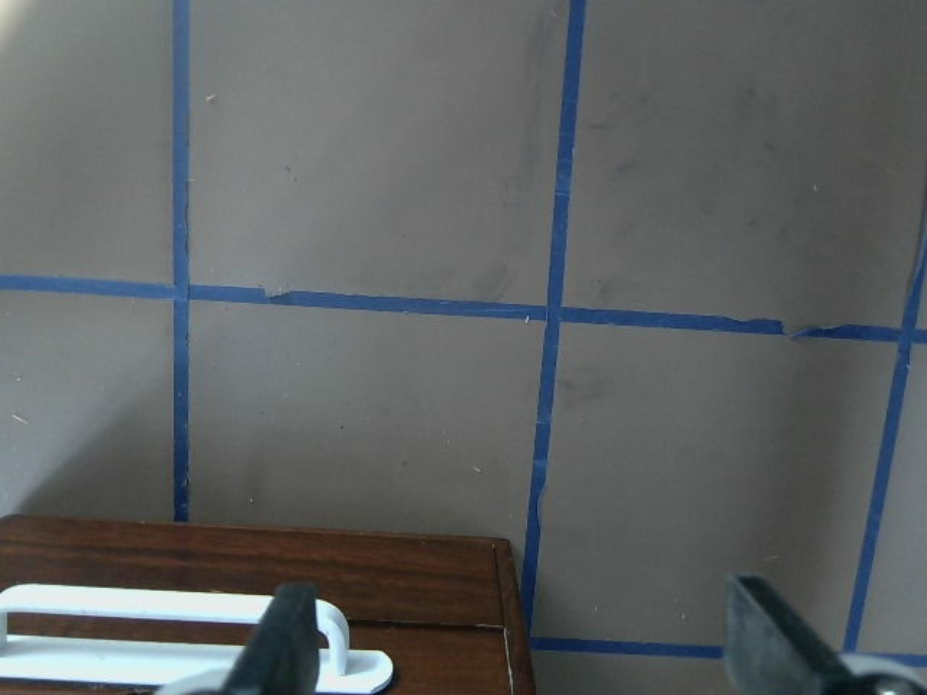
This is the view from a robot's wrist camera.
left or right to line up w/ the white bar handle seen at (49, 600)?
left
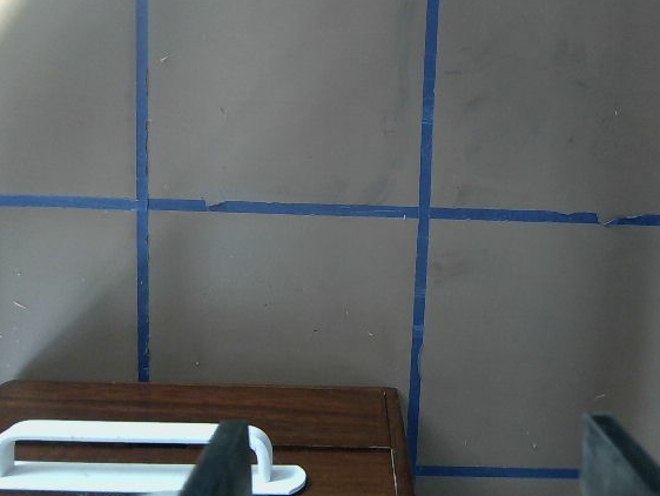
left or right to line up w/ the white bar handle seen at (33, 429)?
left
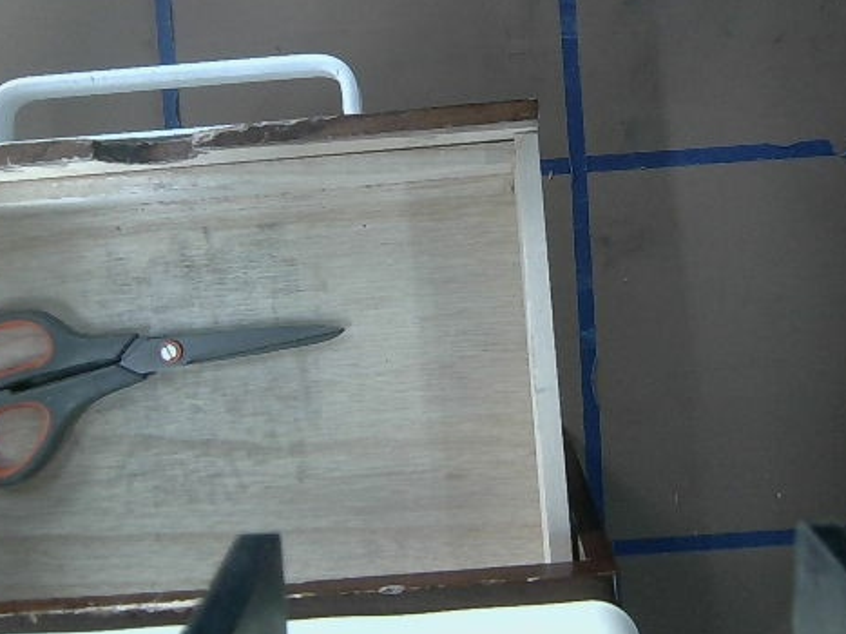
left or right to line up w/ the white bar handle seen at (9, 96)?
left
